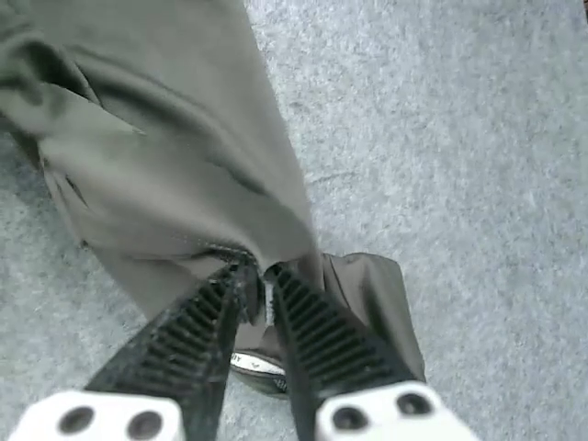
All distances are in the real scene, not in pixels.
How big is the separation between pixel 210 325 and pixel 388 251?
0.21m

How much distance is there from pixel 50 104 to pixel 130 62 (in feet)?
0.15

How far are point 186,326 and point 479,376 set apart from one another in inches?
11.79

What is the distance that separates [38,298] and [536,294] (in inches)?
13.79

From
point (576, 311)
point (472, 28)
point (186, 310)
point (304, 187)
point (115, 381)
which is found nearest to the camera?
point (115, 381)

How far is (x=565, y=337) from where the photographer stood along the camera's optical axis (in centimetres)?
35.1

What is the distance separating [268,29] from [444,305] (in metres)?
0.23

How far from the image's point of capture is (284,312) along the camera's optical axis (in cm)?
10.9

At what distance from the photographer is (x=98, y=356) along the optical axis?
0.23 metres

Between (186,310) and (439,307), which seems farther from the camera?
(439,307)

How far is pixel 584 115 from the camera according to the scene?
33.9cm

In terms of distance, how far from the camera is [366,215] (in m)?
0.28

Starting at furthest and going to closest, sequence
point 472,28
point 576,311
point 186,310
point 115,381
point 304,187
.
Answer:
point 576,311 > point 472,28 > point 304,187 > point 186,310 > point 115,381

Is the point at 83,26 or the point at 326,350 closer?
the point at 326,350

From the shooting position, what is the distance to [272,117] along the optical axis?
0.25 meters

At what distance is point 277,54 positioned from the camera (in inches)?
10.27

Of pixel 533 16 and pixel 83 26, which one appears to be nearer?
pixel 83 26

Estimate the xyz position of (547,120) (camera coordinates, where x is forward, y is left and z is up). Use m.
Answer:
(0.327, -0.202, 0.074)

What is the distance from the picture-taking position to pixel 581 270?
1.142 feet

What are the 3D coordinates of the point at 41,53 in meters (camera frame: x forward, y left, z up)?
(0.192, 0.113, 0.074)

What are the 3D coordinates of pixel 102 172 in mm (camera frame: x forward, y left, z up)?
(181, 81, 18)

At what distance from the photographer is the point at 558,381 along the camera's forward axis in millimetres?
355
